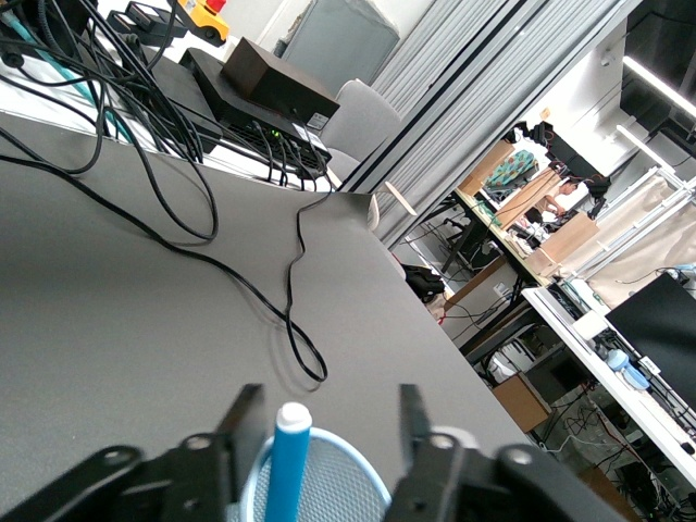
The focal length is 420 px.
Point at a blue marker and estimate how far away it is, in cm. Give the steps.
Location: (289, 462)
Endpoints: (271, 460), (305, 465)
Size in pixels = sqrt((305 - 271)^2 + (465 - 460)^2) = 34 px
True size: about 1.1 cm
Depth = focal length * true size / size in pixels = 420 * 1.1 / 34 = 13.6 cm
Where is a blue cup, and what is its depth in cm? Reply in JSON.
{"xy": [338, 479], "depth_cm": 23.2}
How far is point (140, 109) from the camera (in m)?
0.516
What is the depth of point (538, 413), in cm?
253.5
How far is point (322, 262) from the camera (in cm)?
58.7
